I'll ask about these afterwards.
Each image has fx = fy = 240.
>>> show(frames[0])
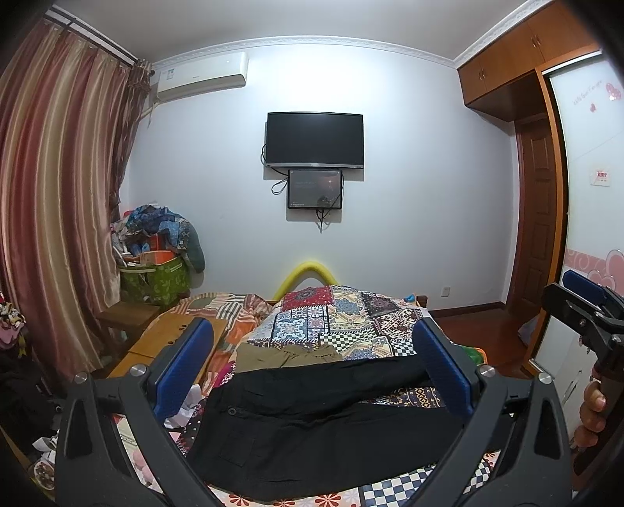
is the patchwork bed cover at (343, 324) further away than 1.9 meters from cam Nope
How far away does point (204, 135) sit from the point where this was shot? Estimated at 1.67 meters.
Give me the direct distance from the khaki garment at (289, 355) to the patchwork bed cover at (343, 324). They're about 0.30 meters apart.
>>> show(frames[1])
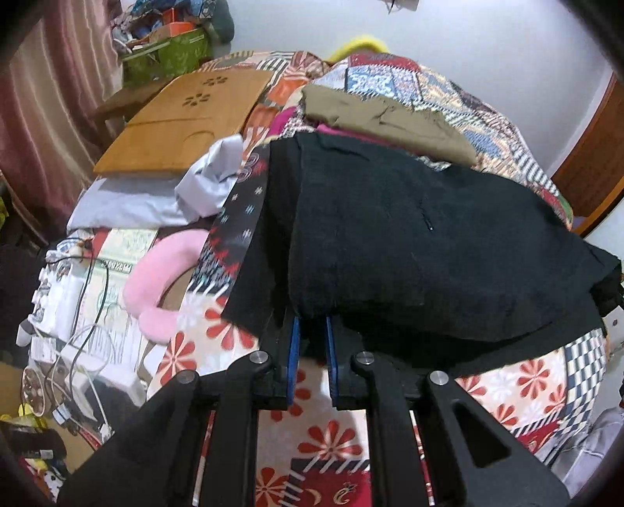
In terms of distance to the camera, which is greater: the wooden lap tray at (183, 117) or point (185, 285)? The wooden lap tray at (183, 117) is deeper.
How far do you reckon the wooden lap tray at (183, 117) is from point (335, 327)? roughly 0.57 meters
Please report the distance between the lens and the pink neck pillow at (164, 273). 0.34 meters from the camera.
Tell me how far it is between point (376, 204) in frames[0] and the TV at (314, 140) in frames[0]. About 0.68 meters, straight-line.
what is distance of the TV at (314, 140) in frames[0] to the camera It's about 1.64 meters away.
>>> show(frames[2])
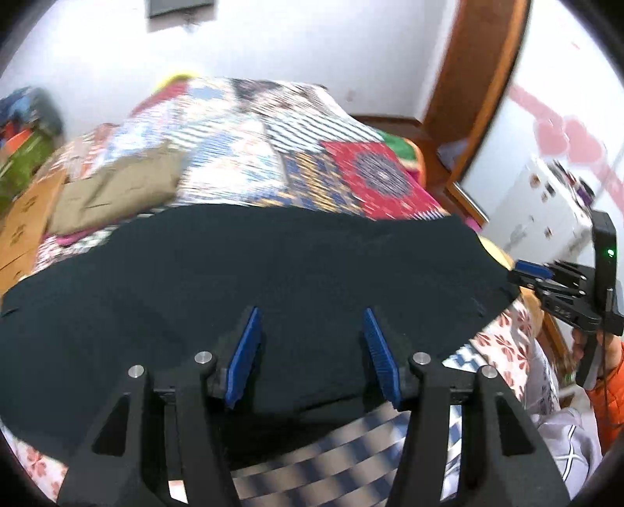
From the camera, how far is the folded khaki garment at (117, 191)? I'd estimate 0.28 meters.
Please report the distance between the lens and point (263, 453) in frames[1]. The camera is 0.10 meters from point (263, 453) in frames[1].
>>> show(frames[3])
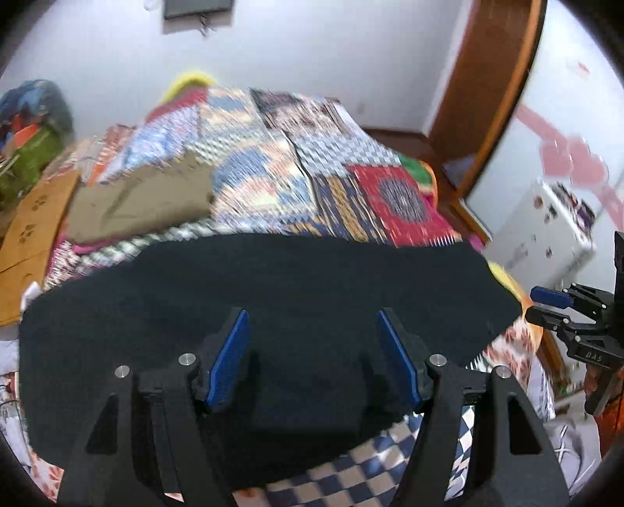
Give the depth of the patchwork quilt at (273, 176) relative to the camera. Depth: 0.36 meters.
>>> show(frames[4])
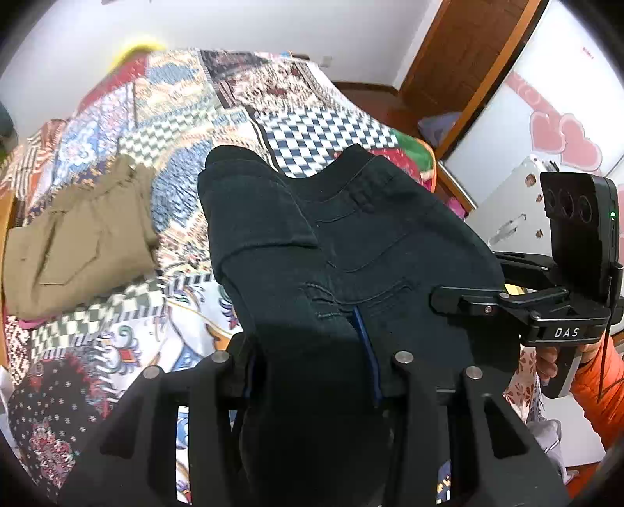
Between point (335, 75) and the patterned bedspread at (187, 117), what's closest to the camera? The patterned bedspread at (187, 117) is closest.
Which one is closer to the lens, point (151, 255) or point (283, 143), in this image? Point (151, 255) is nearer.
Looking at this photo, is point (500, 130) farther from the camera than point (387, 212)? Yep
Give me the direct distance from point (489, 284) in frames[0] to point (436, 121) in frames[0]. It's about 1.71 meters.
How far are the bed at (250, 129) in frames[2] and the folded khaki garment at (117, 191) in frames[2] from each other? About 0.26 meters, straight-line.
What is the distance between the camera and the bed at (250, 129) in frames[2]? That's 0.38 meters.
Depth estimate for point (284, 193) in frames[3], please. Maybe 0.35 meters.
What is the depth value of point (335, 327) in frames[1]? 0.10 meters or so.
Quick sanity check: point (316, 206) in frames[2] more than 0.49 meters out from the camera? Nope
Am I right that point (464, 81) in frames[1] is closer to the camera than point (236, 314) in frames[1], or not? Nope
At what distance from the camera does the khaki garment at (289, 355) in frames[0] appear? 0.69 meters, roughly.
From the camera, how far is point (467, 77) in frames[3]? The camera is 1.33 meters from point (467, 77) in frames[3].
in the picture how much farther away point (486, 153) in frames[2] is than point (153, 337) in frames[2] It's 0.87 meters deeper.
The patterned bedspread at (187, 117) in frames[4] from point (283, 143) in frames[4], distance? About 0.20 meters apart.
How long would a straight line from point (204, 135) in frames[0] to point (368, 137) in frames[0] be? It's about 1.34 meters.
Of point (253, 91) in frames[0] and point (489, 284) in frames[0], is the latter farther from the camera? Yep
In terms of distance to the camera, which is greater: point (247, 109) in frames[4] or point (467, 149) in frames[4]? Point (467, 149) in frames[4], by depth.
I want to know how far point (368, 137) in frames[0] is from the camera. Somewhere near 1.71 meters.
